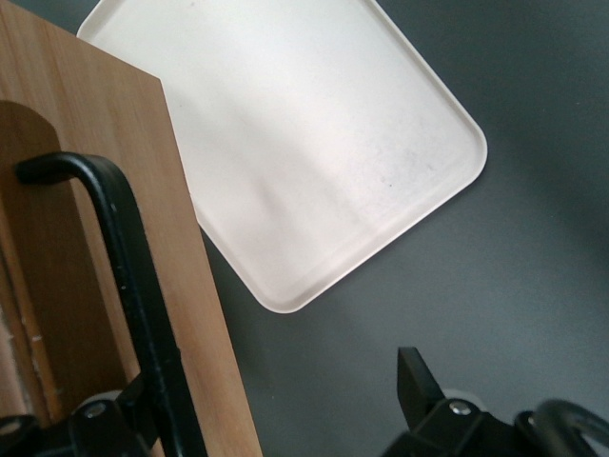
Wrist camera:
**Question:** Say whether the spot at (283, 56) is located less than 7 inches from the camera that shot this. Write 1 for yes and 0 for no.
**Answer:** 0

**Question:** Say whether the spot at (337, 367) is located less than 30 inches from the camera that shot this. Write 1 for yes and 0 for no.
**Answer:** 1

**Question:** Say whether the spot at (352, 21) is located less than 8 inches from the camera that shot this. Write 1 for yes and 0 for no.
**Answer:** 0

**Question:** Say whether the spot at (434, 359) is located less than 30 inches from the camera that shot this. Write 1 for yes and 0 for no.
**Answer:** 1

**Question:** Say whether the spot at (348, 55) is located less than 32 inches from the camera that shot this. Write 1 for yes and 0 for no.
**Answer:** 1

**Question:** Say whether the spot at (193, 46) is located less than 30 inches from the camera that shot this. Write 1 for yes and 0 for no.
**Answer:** 1

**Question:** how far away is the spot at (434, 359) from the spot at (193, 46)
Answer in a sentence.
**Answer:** The spot at (193, 46) and the spot at (434, 359) are 15.8 inches apart.

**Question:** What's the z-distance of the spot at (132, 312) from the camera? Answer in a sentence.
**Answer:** The distance between the camera and the spot at (132, 312) comes out to 4.2 inches.

